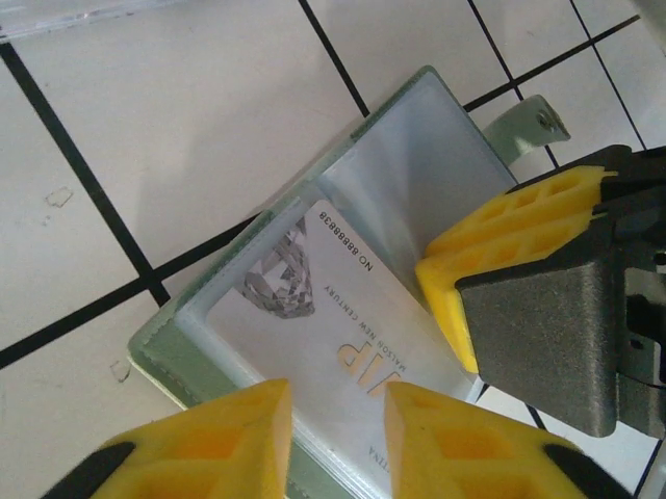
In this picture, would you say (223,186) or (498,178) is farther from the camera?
(498,178)

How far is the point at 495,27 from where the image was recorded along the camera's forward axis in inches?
8.42

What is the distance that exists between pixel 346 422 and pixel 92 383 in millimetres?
70

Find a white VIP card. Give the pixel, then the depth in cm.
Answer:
(333, 312), 12.8 cm

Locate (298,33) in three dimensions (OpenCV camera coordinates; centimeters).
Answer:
(-1.2, -8.2, 15.3)

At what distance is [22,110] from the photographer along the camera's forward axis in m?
0.11

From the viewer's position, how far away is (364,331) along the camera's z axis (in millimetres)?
132

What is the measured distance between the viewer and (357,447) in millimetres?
122

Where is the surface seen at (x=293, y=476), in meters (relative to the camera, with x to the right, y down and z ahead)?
(-0.010, 0.063, 0.115)

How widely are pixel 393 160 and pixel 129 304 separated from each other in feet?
0.34

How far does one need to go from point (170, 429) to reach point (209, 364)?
41 millimetres

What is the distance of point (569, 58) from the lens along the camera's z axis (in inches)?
9.61

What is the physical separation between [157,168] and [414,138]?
9.8cm

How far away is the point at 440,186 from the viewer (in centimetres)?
16.8

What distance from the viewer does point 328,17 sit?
161 mm

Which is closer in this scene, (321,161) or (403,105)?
(321,161)

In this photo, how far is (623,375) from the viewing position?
0.10 meters

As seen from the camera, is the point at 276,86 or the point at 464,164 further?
the point at 464,164
